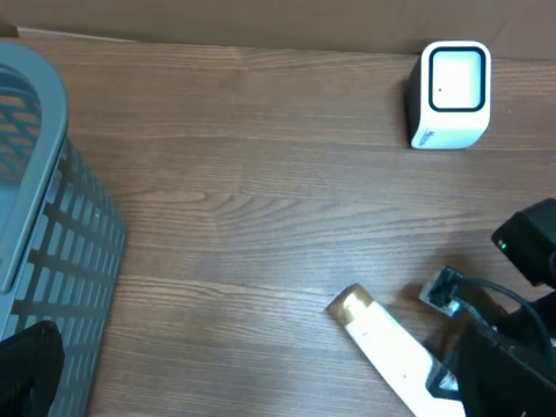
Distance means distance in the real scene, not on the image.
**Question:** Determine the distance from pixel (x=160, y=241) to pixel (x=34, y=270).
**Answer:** It comes to 24.6 centimetres.

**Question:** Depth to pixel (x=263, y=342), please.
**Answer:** Close to 46.9 centimetres.

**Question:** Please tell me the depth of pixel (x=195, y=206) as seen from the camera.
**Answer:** Approximately 52.3 centimetres.

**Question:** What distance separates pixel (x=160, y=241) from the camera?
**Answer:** Roughly 50.6 centimetres from the viewpoint.

